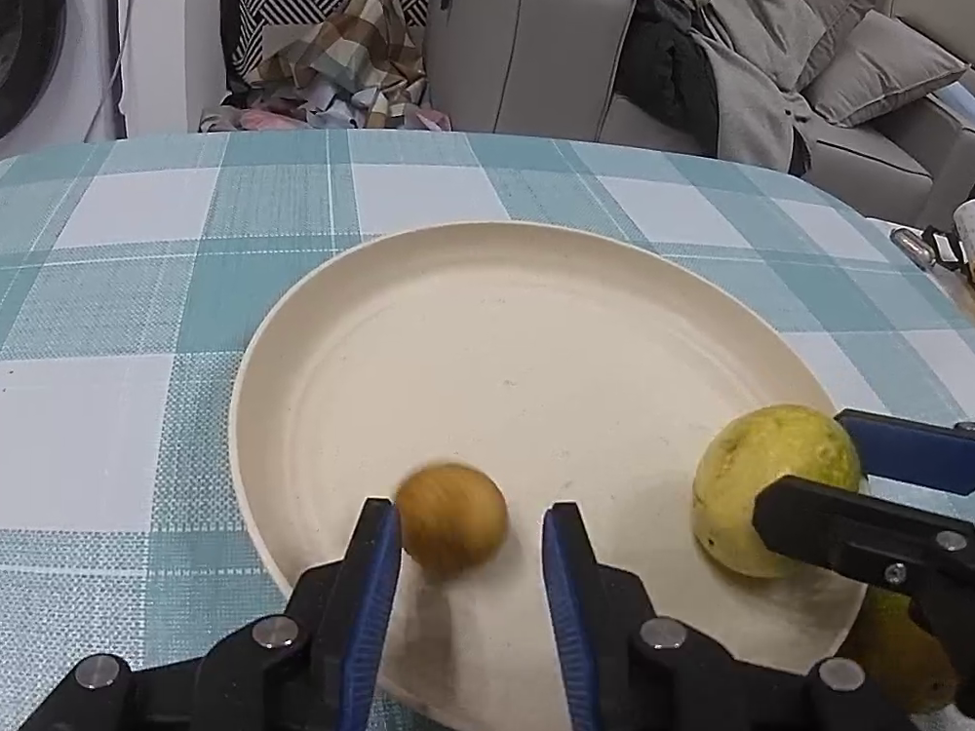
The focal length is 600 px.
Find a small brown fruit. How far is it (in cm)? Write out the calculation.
Location: (453, 523)
Edge pixels: (426, 464), (476, 568)
Span in the image = √((476 − 426)² + (568 − 464)²) = 115 px
Real span ≈ 2.9 cm
Distance = focal length × real span ÷ span in the image = 600 × 2.9 ÷ 115 = 15.1 cm
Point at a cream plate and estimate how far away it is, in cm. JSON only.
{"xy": [490, 338], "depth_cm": 21.5}
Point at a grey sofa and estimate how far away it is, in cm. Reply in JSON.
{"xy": [532, 42], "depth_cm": 77.7}
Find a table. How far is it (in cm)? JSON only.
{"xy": [3, 387], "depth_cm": 16.6}
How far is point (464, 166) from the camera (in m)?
0.34
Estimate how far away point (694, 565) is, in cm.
16.0
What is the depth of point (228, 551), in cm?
14.6
